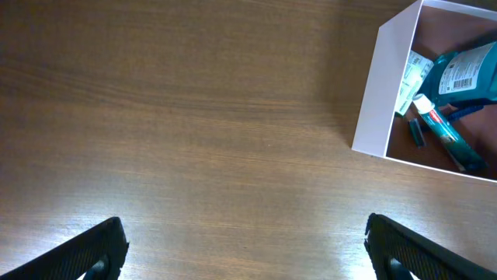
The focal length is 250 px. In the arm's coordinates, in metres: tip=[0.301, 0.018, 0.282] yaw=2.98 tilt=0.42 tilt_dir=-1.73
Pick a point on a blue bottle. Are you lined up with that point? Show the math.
Blue bottle: at (460, 84)
Where the gripper would land: (248, 155)
Error right in the picture ≈ 0.262 m
Error up in the picture ≈ 0.100 m
Picture right, in the arm's axes = (cos(yaw), sin(yaw)) = (cos(2.98), sin(2.98)) = (-0.987, 0.161)
Picture up, in the arm's axes = (-sin(yaw), cos(yaw)) = (-0.161, -0.987)
Move = error right · picture right + error up · picture up = 0.262 · (-0.987, 0.161) + 0.100 · (-0.161, -0.987) = (-0.275, -0.057) m
New position = tip + move = (0.301, 0.018) + (-0.275, -0.057) = (0.026, -0.039) m
Distance to move = √((-0.275)² + (-0.057)²) = 0.281 m
Lined up (within 0.02 m)? 0.281 ≥ 0.02, so no
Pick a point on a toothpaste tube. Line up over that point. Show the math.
Toothpaste tube: at (470, 162)
Where the gripper would land: (248, 155)
Error right in the picture ≈ 0.326 m
Error up in the picture ≈ -0.005 m
Picture right, in the arm's axes = (cos(yaw), sin(yaw)) = (cos(2.98), sin(2.98)) = (-0.987, 0.161)
Picture up, in the arm's axes = (-sin(yaw), cos(yaw)) = (-0.161, -0.987)
Move = error right · picture right + error up · picture up = 0.326 · (-0.987, 0.161) + (-0.005) · (-0.161, -0.987) = (-0.321, 0.057) m
New position = tip + move = (0.301, 0.018) + (-0.321, 0.057) = (-0.020, 0.075) m
Distance to move = √((-0.321)² + 0.057²) = 0.326 m
Lined up before moving (within 0.02 m)? 0.326 ≥ 0.02, so no
